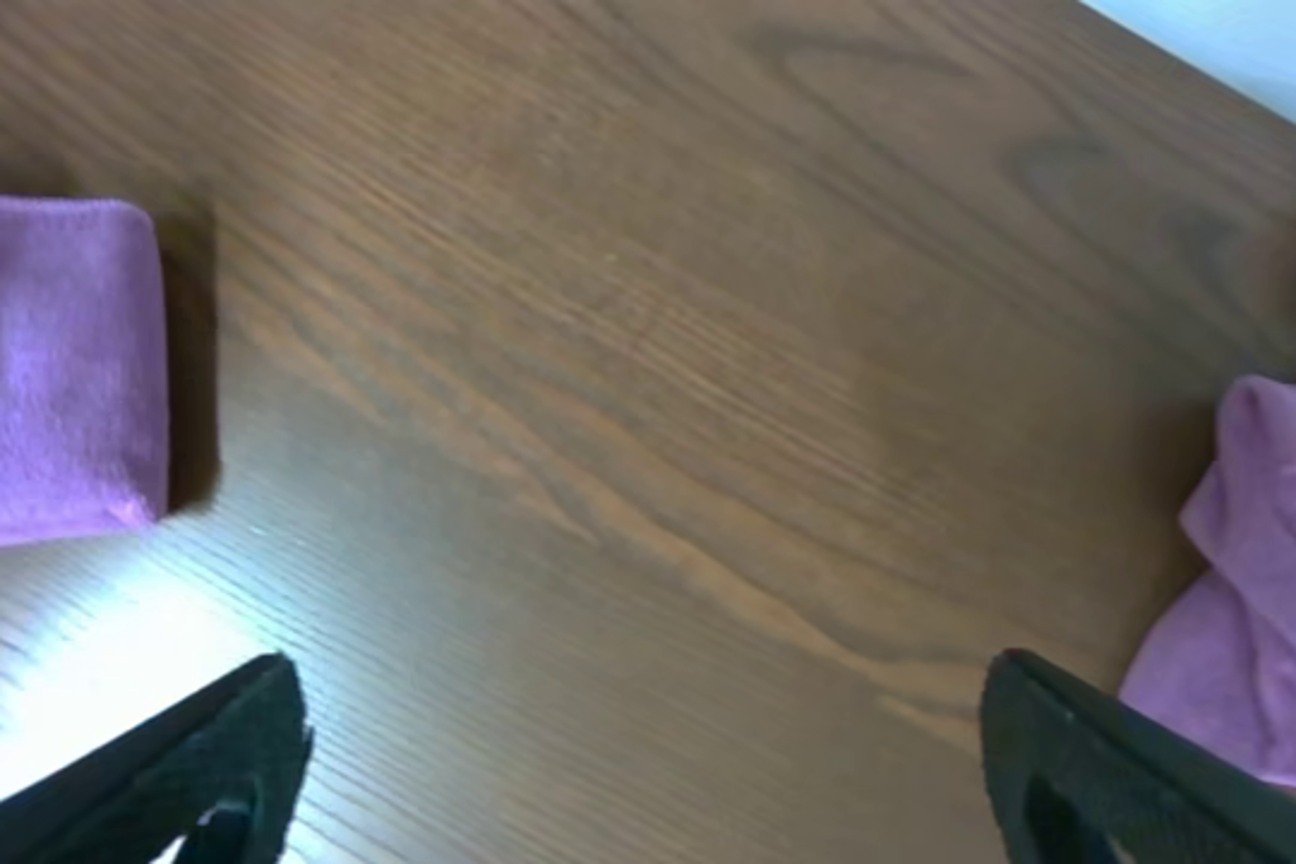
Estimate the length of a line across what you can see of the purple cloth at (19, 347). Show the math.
Real span ≈ 13.3 cm
Edge pixels: (19, 200), (19, 541)
Span in the image = 541 - 200 = 341 px
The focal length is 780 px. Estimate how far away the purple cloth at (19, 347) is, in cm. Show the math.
Distance = focal length * real span / span in the image = 780 * 13.3 / 341 = 30.4 cm
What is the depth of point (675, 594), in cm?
33.9
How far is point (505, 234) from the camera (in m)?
0.35
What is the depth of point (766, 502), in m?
0.35
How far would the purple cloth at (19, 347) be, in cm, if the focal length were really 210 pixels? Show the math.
Distance = focal length * real span / span in the image = 210 * 13.3 / 341 = 8.2 cm
